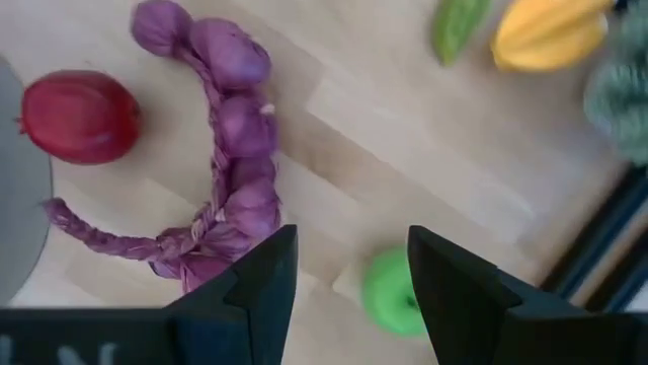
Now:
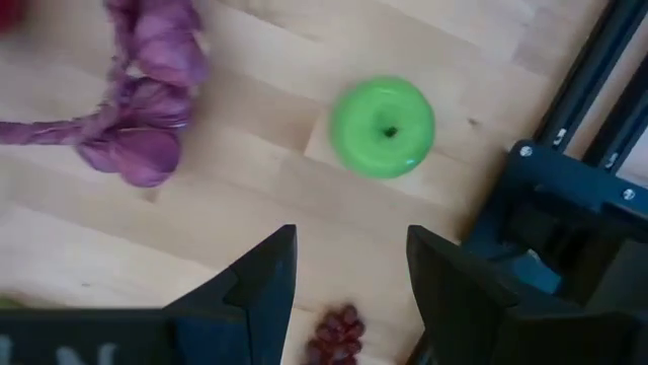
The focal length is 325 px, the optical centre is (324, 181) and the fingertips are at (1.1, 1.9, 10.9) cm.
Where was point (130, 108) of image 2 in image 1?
[204, 240]
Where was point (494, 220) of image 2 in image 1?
out of view
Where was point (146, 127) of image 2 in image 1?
[211, 254]
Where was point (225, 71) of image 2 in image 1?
[289, 216]
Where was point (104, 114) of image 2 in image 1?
[185, 243]
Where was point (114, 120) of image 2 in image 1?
[191, 248]
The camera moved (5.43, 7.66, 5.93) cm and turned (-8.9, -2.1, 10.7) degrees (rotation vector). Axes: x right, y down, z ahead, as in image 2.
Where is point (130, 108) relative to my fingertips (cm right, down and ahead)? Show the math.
Same point in image 1: (204, 240)
Lens distortion: small
Without the rotation = (204, 240) rotated by (8.9, 2.1, -10.7) degrees = (228, 208)
Parallax in y = 208 - 108 = 100 px
Pixels from centre = 208 - 181 = 27 px
Depth = (focal length × move down - pixels from centre × move ahead) / parallax = (325 × 7.66 - 27 × 5.93) / 100 = (2489.5 - 160.11) / 100 = 2329.39 / 100 = 23.3 cm
Right of the camera ≈ -14.1 cm
Down from the camera ≈ -5.2 cm
Offset = (right, down, depth) - fingertips = (-14.1, -5.2, 23.3) - (1.1, 1.9, 10.9) = (-15.2, -7.1, 12.4) cm
Would closing now pinch that exact spot? no
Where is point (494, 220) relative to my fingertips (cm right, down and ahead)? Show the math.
Same point in image 1: out of view, so can't triangulate
Estimated depth ≈ 28.6 cm
Right of the camera ≈ 15.1 cm
Down from the camera ≈ 3.5 cm
Offset = (right, down, depth) - fingertips = (15.1, 3.5, 28.6) - (1.1, 1.9, 10.9) = (14.0, 1.6, 17.7) cm
Would closing now pinch that exact spot? no
